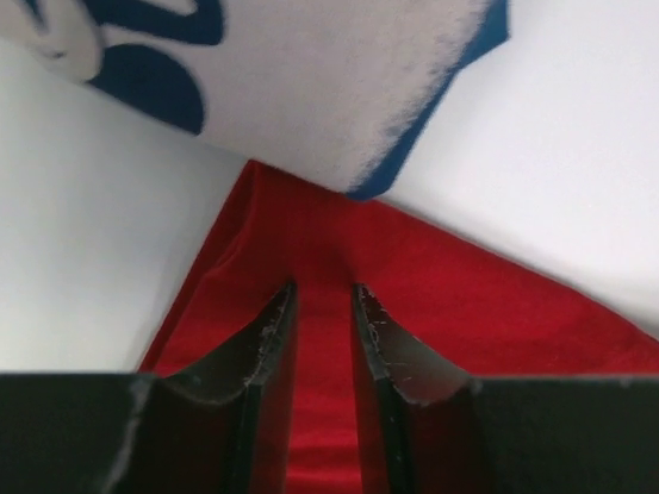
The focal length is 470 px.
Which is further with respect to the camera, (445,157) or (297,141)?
(445,157)

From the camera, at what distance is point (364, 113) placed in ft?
0.344

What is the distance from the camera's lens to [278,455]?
0.107m

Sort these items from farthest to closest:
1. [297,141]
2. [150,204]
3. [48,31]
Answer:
1. [150,204]
2. [297,141]
3. [48,31]

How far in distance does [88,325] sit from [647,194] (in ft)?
0.655

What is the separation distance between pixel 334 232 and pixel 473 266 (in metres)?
0.053

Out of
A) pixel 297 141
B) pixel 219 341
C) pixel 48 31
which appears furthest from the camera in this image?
pixel 219 341

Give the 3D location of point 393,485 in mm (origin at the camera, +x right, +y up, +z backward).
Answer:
(10, -36, -71)

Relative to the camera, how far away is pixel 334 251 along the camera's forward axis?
147mm

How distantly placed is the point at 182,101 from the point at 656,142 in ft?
0.513

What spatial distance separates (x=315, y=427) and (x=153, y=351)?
0.067 m

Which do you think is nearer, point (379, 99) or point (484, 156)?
point (379, 99)

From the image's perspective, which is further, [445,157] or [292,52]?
[445,157]

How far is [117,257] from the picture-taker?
0.140 metres

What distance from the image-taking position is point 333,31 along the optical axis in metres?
0.092

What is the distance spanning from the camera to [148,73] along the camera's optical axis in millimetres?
93

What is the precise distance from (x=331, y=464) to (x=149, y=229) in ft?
0.381

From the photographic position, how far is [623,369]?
191 millimetres

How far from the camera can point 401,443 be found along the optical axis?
6.4cm

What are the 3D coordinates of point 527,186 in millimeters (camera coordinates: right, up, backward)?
(67, 21, -157)

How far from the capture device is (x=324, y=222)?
0.141m

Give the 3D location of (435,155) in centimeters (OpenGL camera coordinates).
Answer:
(3.3, 2.9, -14.6)

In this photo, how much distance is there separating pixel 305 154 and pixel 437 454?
0.076 m
